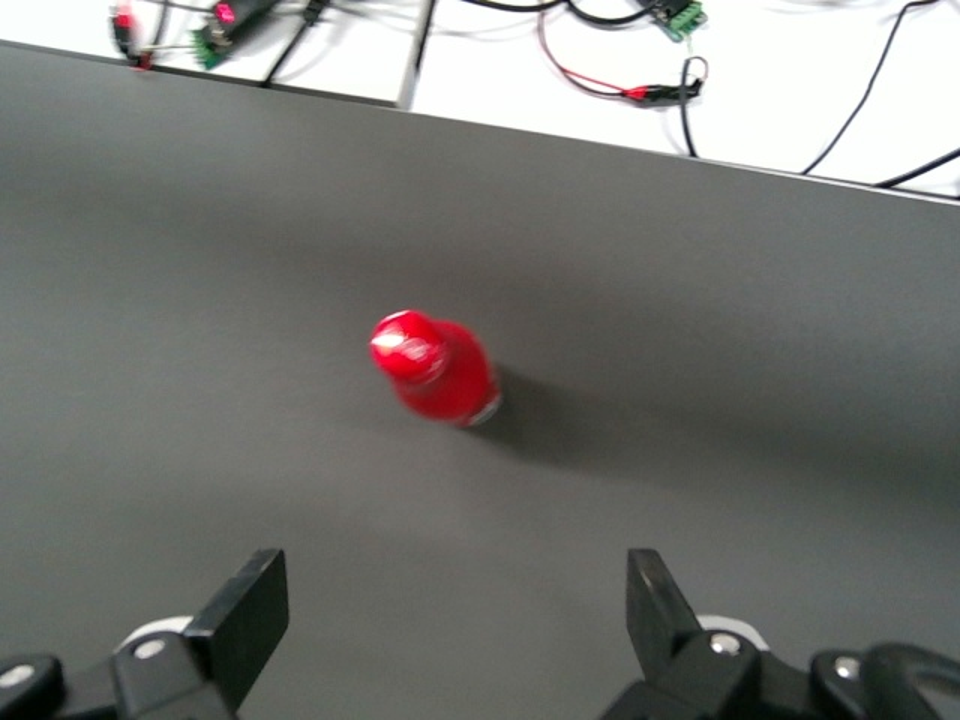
fingertips to the coke bottle at (x=435, y=369) under 5 cm?
(A) Yes
(B) No
(B)

